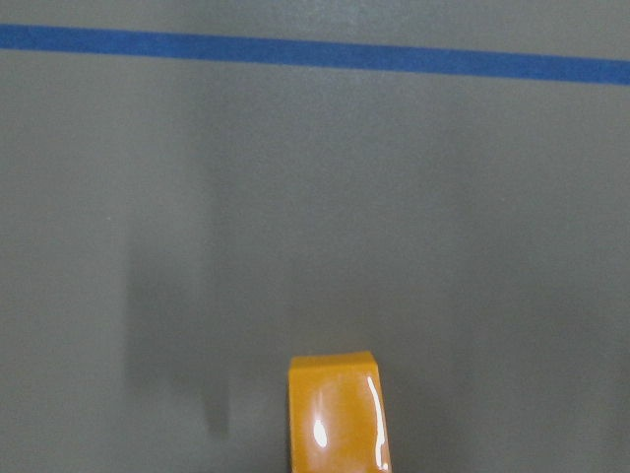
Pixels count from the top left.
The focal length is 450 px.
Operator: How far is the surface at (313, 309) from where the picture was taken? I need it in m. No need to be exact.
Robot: Estimated at 0.18 m.
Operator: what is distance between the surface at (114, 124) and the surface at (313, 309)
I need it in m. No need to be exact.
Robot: I'd say 0.11 m.
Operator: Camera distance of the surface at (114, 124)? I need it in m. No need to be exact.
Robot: It's 0.18 m away.
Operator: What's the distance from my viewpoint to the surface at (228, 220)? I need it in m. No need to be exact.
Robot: Somewhere near 0.18 m.
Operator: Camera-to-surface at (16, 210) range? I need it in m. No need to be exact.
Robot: 0.18 m.
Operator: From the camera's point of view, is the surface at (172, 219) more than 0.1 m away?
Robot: yes
